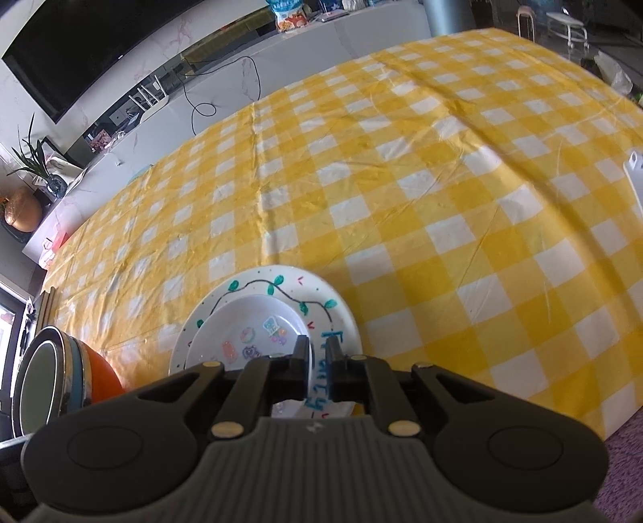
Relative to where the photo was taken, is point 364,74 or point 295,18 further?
point 295,18

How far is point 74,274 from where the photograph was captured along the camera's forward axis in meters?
0.42

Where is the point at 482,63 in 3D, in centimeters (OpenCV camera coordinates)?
(23.5, -29.4, 30.2)

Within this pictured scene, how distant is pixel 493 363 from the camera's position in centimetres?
14.5

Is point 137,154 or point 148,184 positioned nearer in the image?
point 148,184

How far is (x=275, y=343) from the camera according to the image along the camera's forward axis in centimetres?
17.1

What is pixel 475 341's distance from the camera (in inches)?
6.14

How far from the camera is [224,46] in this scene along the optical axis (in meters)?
1.23

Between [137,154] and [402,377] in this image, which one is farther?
[137,154]

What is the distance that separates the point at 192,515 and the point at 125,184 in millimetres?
1841

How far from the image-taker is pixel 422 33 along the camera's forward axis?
1.11m

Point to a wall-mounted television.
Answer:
[80, 52]

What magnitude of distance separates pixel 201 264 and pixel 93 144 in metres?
1.90

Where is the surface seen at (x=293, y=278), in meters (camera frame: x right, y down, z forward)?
(-0.014, 0.005, 0.188)

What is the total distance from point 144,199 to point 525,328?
50.8cm

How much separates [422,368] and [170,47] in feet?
5.83

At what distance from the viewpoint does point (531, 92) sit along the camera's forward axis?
24.1cm

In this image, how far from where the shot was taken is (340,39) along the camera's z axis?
111.4cm
